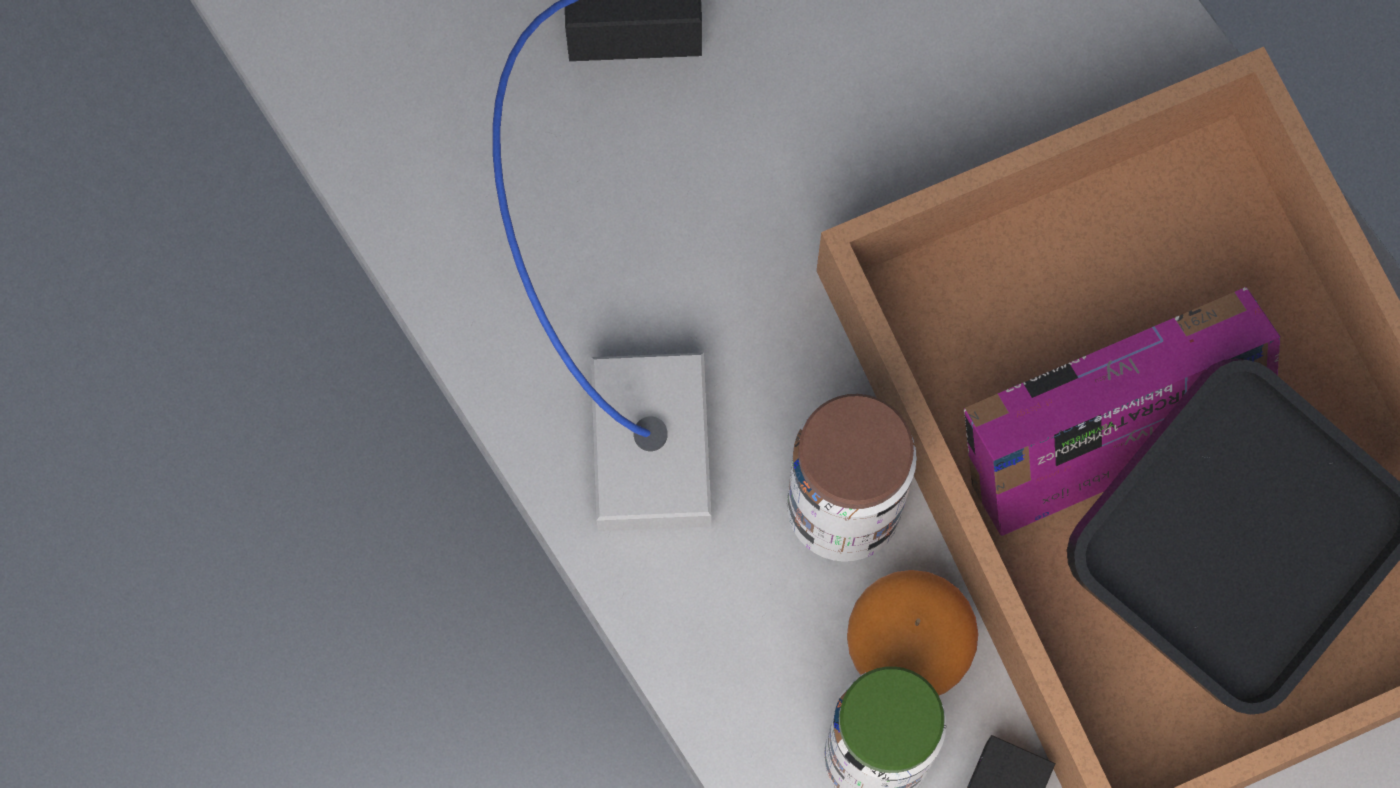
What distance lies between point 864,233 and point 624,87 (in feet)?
0.68

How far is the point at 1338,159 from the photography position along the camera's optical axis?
256.6cm

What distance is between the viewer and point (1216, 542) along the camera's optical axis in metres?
1.62

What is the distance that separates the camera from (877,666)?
5.346 feet

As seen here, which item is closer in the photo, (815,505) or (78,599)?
(815,505)

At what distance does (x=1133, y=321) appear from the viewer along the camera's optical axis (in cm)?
174.5

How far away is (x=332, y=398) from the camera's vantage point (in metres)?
2.50

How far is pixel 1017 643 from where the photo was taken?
5.308 ft

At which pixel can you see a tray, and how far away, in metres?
(1241, 536), 1.626 metres

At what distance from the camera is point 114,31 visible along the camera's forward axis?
2601 mm

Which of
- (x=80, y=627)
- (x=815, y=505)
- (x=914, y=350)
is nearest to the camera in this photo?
(x=815, y=505)

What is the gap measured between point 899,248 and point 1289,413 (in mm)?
269

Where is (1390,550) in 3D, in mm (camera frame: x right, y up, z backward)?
(403, -91, -1624)

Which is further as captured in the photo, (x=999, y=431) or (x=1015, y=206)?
(x=1015, y=206)

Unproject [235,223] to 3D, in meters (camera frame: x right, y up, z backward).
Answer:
(-0.425, 0.156, -2.549)

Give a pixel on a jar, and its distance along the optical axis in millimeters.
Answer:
[850, 477], 1571 millimeters

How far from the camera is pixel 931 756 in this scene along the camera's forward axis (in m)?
1.54

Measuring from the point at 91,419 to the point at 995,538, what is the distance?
3.535 ft

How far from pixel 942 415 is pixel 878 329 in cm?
9.1
